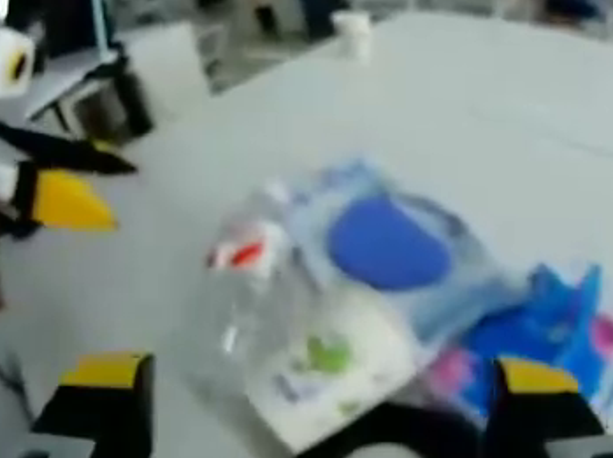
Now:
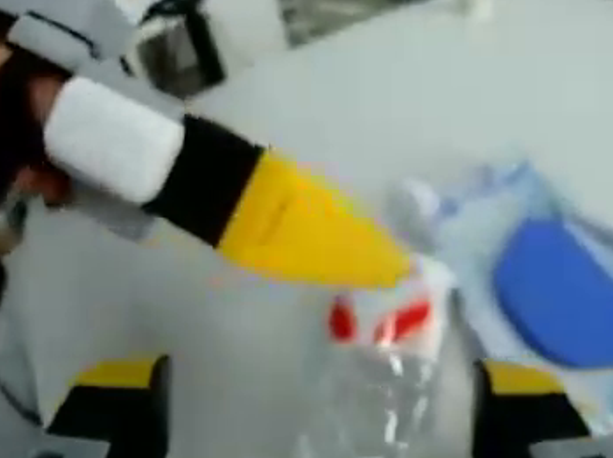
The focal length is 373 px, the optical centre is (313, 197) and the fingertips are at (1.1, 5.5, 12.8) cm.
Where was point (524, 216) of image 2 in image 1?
[357, 198]
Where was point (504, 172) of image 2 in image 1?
[344, 171]
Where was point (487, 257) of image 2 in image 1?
[325, 227]
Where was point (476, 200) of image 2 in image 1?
[321, 193]
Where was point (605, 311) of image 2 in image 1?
[414, 251]
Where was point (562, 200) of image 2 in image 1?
[388, 184]
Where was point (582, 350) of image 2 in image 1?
[391, 276]
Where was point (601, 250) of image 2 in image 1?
[419, 213]
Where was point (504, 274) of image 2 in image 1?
[336, 236]
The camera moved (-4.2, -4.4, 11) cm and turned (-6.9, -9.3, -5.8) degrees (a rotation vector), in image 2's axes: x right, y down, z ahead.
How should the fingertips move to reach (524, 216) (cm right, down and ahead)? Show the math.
In image 1: (357, 198)
Lens distortion: too large to triangulate
Depth ≈ 21.6 cm
Right of the camera ≈ 13.8 cm
Down from the camera ≈ 1.3 cm
Offset = (right, down, depth) - fingertips = (13.8, 1.3, 21.6) - (1.1, 5.5, 12.8) = (12.7, -4.2, 8.8) cm
Between the fingers? no
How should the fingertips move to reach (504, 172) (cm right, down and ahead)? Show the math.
In image 1: (344, 171)
Lens distortion: too large to triangulate
Depth ≈ 23.5 cm
Right of the camera ≈ 13.3 cm
Down from the camera ≈ -1.7 cm
Offset = (right, down, depth) - fingertips = (13.3, -1.7, 23.5) - (1.1, 5.5, 12.8) = (12.2, -7.2, 10.7) cm
Between the fingers? no
